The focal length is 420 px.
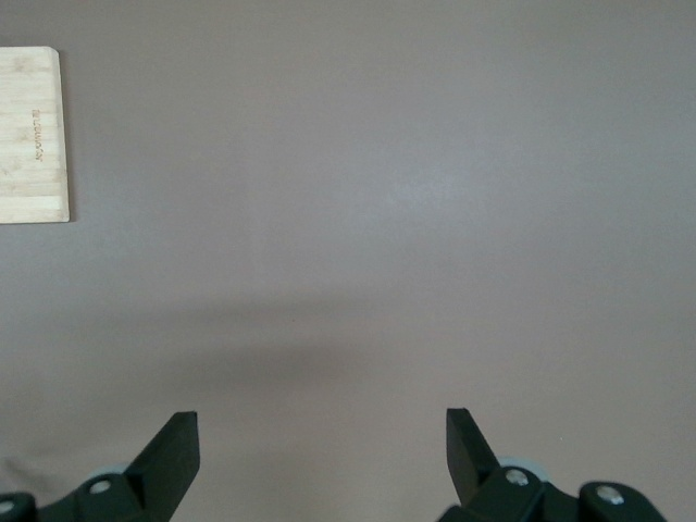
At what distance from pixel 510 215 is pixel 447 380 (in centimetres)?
25.3

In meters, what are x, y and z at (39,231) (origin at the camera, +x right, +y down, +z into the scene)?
(-0.454, -0.046, 0.608)

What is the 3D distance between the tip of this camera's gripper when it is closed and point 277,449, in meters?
0.52

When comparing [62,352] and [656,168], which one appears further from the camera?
[62,352]

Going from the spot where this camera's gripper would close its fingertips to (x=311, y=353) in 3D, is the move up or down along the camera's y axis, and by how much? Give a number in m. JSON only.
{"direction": "down", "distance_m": 0.073}

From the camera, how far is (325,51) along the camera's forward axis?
22.91 inches

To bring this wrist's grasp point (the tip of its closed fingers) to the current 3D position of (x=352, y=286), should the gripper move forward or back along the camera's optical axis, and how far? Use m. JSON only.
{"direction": "forward", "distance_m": 0.441}

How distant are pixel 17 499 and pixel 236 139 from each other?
551mm

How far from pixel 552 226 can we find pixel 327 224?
0.32 metres

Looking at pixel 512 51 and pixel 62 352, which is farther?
pixel 62 352

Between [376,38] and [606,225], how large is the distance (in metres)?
0.42

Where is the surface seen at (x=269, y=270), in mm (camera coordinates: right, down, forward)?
(-117, 11, 606)

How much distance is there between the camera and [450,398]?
61.4 cm

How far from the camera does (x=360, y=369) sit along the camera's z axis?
614 mm

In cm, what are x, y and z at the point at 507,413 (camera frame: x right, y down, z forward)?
(23.0, 22.2, 61.4)

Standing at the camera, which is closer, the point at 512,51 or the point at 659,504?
the point at 512,51

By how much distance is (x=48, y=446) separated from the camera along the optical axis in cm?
63.2

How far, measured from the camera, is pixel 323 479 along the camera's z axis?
62.7 centimetres

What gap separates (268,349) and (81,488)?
1.695ft

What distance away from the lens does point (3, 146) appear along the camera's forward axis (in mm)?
584

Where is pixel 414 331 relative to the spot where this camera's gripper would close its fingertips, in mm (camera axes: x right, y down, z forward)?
(103, 39, 444)

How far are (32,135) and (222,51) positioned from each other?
0.954 feet

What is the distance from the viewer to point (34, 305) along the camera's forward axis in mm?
617

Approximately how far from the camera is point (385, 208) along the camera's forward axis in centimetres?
59.6

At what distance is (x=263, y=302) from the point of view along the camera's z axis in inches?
24.00
